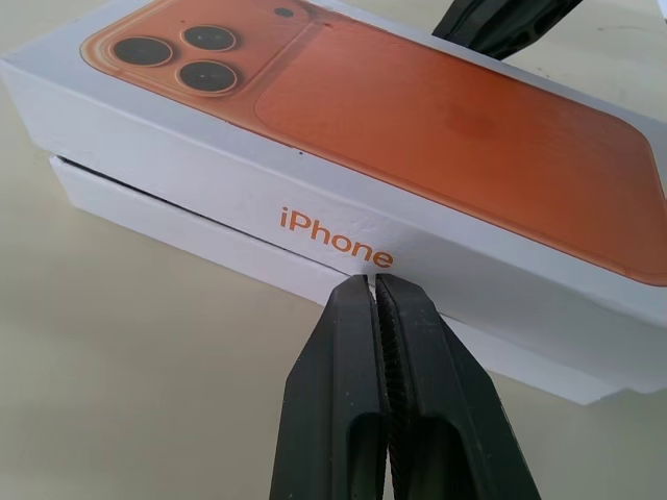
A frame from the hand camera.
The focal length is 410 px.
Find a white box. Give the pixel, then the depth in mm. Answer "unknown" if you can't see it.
(146, 200), 109 mm

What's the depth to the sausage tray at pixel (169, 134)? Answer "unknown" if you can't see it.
unknown

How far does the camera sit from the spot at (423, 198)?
87 mm

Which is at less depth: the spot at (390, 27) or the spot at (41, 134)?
The spot at (41, 134)

